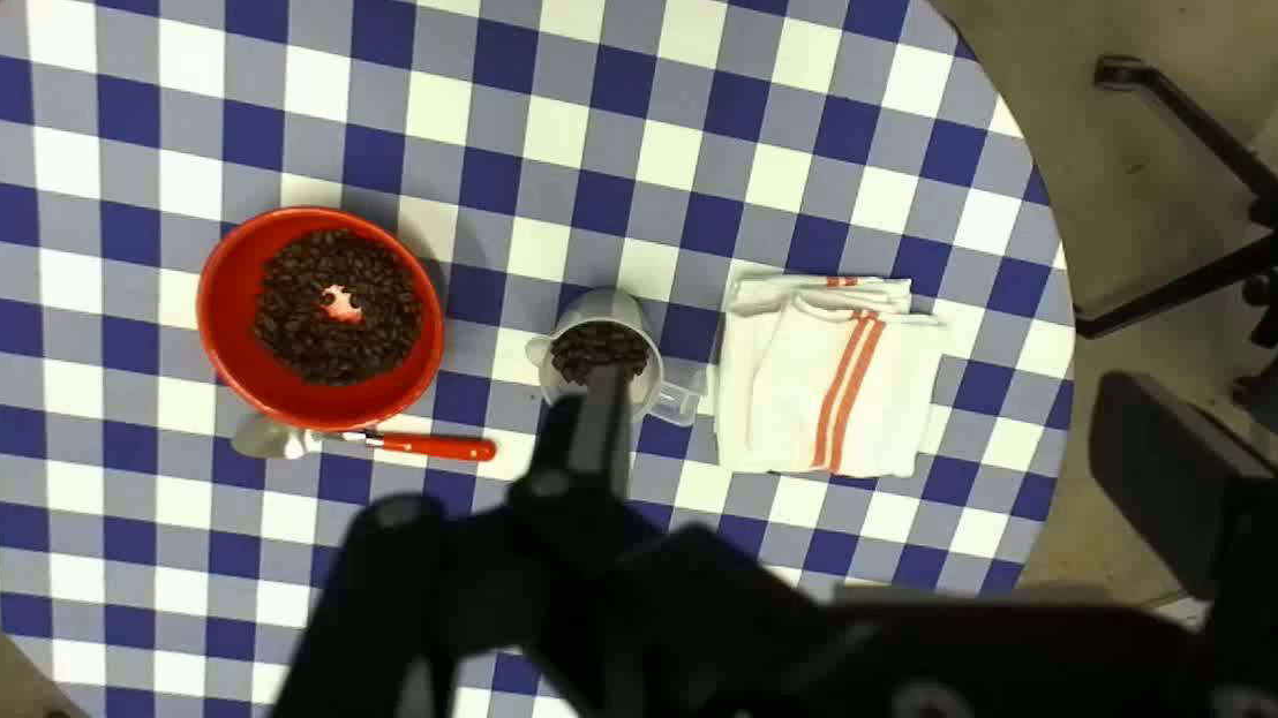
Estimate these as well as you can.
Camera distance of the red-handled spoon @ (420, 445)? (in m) 0.66 metres, roughly.
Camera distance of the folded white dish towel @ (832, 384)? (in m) 0.65 metres, roughly.
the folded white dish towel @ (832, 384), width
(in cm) Around 17 centimetres, I'd say.
